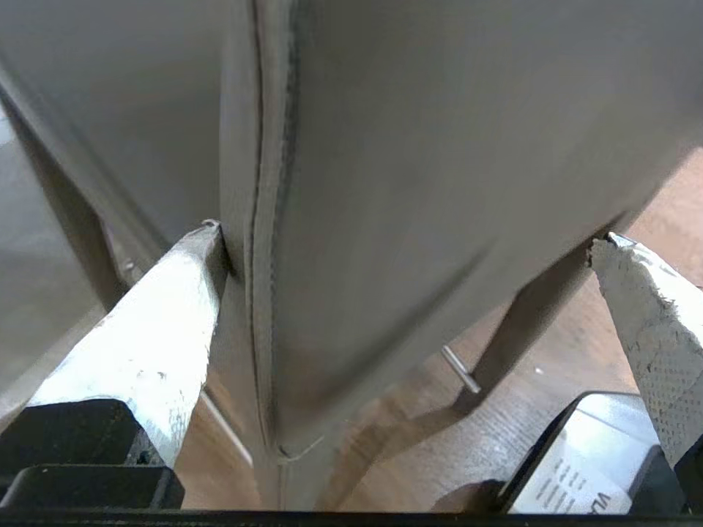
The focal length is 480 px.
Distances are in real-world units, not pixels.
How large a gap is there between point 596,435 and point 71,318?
795mm

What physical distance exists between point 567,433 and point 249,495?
0.44 meters

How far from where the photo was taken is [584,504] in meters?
0.47

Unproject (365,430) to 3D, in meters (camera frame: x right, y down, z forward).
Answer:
(0.023, 0.268, 0.761)

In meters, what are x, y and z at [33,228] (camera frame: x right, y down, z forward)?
(-0.590, -0.064, 0.908)

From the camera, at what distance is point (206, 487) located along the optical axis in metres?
0.67

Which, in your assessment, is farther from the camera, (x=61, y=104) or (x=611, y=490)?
(x=611, y=490)

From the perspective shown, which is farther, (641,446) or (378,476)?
(378,476)

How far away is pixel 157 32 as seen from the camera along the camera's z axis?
0.33 m

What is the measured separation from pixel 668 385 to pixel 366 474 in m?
0.68

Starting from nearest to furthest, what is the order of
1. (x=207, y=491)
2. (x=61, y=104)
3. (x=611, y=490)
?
(x=61, y=104), (x=611, y=490), (x=207, y=491)

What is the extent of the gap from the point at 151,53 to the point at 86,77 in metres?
0.04

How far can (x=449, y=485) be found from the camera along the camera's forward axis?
0.72 m

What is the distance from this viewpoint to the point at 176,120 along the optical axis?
266 millimetres

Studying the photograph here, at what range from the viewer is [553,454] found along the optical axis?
0.50 meters

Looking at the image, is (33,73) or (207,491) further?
(207,491)

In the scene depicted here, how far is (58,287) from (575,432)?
2.727 feet

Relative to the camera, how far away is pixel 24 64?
29.3cm

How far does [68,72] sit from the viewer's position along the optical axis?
0.29 metres

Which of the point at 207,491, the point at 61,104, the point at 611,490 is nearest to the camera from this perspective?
the point at 61,104

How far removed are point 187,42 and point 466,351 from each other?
72.2 cm

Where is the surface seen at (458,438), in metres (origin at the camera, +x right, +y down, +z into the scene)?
(0.178, 0.290, 0.777)

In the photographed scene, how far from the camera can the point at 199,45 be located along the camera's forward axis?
320mm
